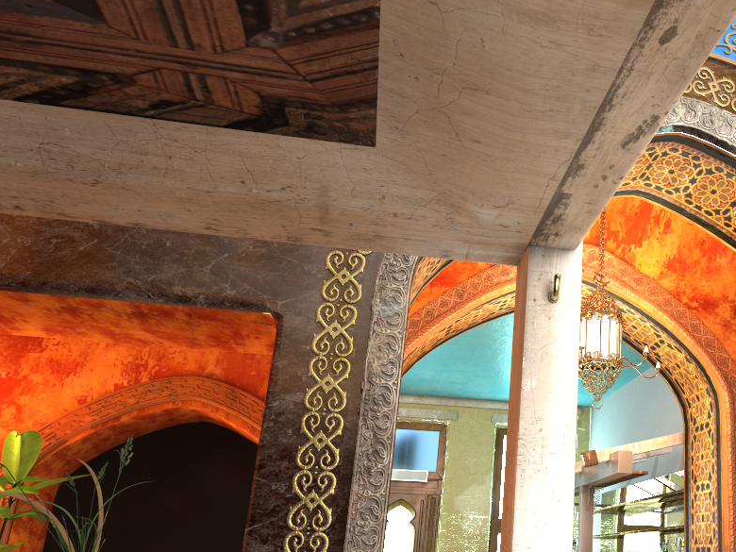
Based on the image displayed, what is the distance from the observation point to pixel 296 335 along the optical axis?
5151 mm

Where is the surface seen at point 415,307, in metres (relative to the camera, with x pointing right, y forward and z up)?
(0.51, 8.55, -0.33)

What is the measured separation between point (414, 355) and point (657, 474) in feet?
16.9

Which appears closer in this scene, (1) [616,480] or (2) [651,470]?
(1) [616,480]

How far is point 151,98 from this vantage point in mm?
2598

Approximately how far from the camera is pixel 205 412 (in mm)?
8316

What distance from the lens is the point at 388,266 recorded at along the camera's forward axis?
5.19 metres

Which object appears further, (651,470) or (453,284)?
(651,470)

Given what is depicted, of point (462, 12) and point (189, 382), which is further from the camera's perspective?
point (189, 382)

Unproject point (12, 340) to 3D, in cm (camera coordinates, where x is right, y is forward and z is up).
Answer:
(-320, 845, -61)

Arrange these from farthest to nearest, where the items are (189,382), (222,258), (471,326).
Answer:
(471,326), (189,382), (222,258)

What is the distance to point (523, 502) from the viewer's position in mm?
2747

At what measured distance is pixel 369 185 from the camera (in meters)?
2.84

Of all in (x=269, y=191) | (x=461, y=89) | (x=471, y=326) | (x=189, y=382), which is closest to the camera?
(x=461, y=89)

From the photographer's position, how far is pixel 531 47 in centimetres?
192

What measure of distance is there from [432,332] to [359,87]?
6.18 m

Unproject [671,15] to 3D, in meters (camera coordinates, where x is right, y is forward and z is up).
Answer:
(0.66, 1.72, 0.59)

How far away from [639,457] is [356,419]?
22.6 ft

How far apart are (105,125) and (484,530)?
45.5 ft

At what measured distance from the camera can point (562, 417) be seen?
2.84 m

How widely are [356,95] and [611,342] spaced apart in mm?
5500

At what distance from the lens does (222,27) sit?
221cm

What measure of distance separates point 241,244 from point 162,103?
2.75m
